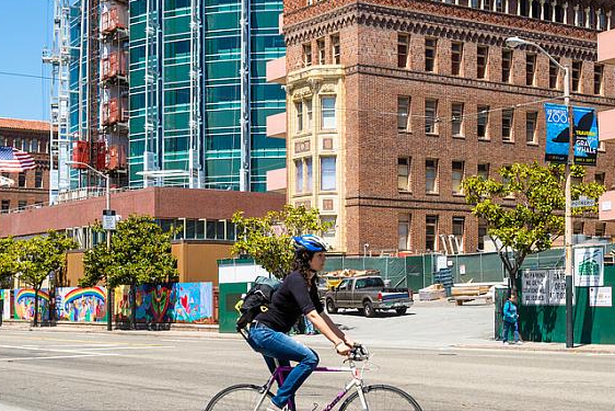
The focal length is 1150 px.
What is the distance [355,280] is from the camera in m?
52.4

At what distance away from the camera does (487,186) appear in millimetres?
36562

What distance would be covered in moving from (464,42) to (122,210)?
79.8ft

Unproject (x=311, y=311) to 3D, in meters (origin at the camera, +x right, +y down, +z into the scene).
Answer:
(0.03, 0.83, 8.98)

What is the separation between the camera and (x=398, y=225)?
6654 cm

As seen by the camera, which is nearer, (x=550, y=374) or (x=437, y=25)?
(x=550, y=374)

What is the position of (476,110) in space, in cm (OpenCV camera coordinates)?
(1039, -585, 6989)

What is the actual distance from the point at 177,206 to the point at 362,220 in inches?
517

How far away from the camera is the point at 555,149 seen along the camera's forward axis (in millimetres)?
33748

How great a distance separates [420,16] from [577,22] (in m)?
12.6

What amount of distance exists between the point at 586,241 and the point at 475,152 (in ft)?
68.7

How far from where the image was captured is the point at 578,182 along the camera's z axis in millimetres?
40490

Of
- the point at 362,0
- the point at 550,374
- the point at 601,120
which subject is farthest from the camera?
the point at 362,0

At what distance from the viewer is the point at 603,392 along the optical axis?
1751 cm

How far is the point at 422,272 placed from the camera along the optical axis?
63.3 metres

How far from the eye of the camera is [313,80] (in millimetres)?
66814

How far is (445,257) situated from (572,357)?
114 ft

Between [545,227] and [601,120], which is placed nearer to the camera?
[545,227]

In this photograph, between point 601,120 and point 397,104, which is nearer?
point 601,120

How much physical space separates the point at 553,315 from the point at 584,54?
4121cm

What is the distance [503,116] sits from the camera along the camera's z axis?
7147 cm

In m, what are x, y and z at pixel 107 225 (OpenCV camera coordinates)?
(-9.85, 0.96, 57.35)

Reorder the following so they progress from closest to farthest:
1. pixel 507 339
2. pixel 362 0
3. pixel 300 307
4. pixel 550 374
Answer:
pixel 300 307
pixel 550 374
pixel 507 339
pixel 362 0
